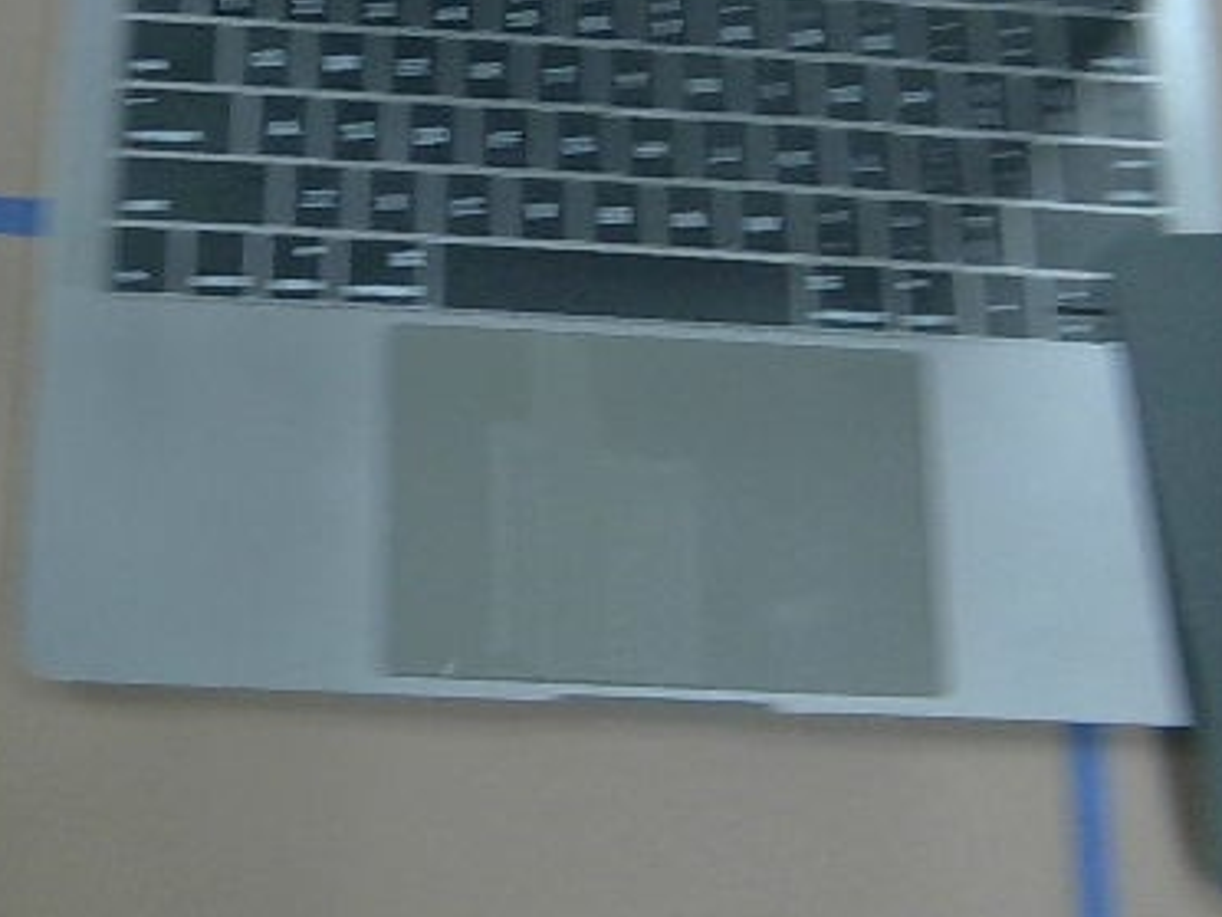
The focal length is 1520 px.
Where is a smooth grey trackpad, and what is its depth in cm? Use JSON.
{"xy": [629, 507], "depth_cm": 37.5}
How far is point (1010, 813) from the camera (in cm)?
36.8
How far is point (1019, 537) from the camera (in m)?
0.38
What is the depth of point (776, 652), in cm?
37.1
